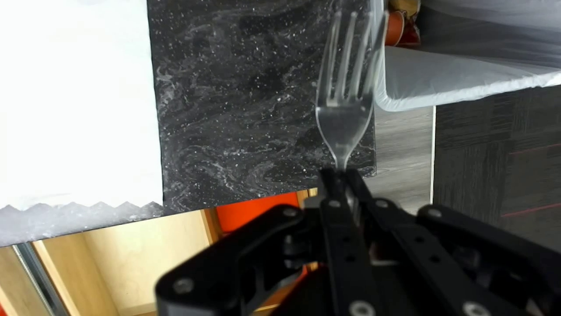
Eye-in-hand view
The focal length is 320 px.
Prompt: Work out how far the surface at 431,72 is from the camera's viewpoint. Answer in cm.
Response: 56.3

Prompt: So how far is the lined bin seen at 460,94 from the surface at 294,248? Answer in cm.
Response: 50.8

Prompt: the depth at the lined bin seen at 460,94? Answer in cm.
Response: 51.9

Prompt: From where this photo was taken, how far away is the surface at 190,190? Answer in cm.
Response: 33.9

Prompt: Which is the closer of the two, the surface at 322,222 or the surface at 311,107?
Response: surface at 322,222

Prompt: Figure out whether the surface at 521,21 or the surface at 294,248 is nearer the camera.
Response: surface at 294,248

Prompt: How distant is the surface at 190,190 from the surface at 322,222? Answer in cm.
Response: 25.3

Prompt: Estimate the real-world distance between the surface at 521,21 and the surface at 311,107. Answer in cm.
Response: 54.3

